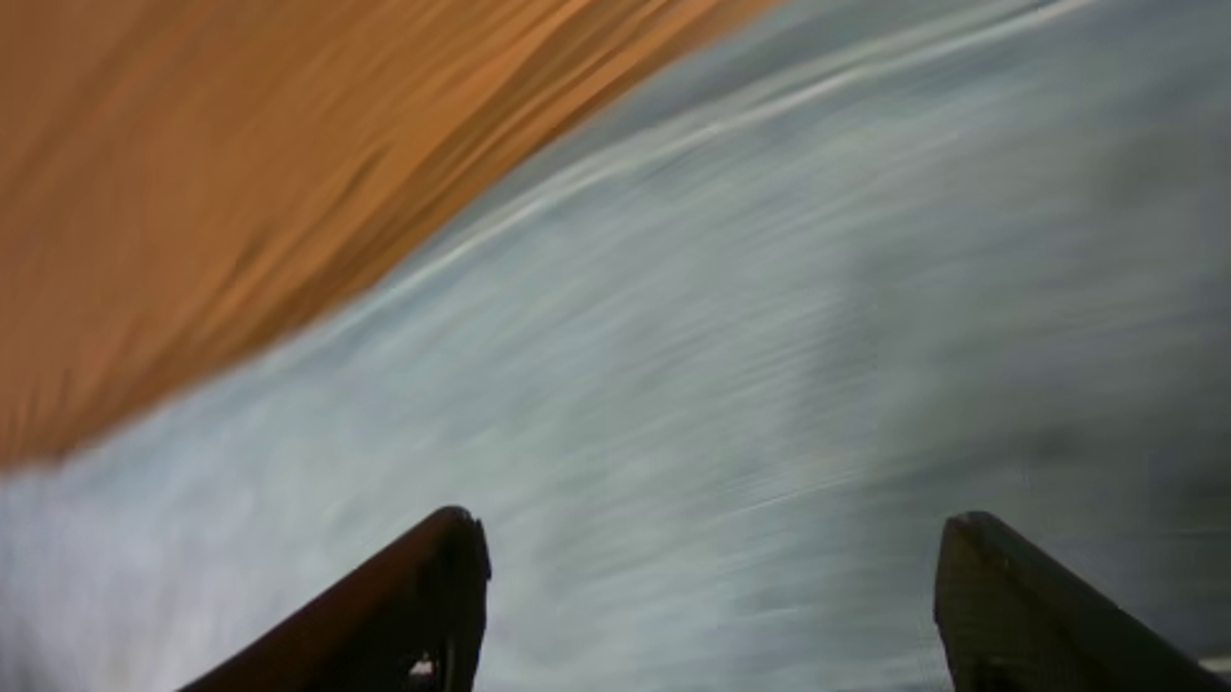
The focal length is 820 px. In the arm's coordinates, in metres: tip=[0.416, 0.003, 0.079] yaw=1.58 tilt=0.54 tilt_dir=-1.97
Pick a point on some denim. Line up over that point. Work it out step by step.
Denim: at (1031, 246)
Where the gripper would land: (914, 340)
Gap right in the image ≈ 0.022 m
Gap up in the image ≈ 0.023 m
Image right, in the arm's axes = (cos(yaw), sin(yaw)) = (cos(1.58), sin(1.58)) = (-0.009, 1.000)
Image up, in the arm's axes = (-sin(yaw), cos(yaw)) = (-1.000, -0.009)
Move = gap right × image right + gap up × image up = 0.022 × (-0.009, 1.000) + 0.023 × (-1.000, -0.009) = (-0.023, 0.022) m
Goal = tip + move = (0.416, 0.003) + (-0.023, 0.022) = (0.393, 0.025) m
Distance to move = √((-0.023)² + 0.022²) = 0.032 m
Lined up before the move (within 0.02 m)? 0.032 ≥ 0.02, so no
